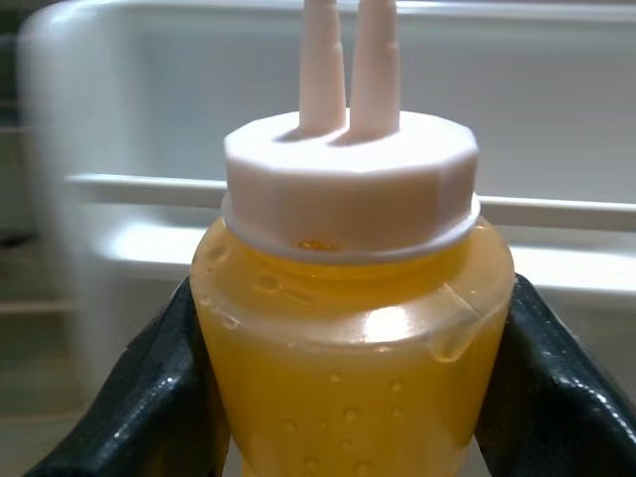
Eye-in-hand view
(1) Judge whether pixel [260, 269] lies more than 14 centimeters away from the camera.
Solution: No
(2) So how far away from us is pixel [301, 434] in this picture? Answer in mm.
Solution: About 61 millimeters
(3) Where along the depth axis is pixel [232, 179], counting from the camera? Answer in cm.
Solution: About 6.1 centimeters
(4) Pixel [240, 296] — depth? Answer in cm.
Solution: About 5.9 centimeters
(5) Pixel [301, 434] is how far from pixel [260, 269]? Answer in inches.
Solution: About 1.0 inches
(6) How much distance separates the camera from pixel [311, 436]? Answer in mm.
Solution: About 60 millimeters
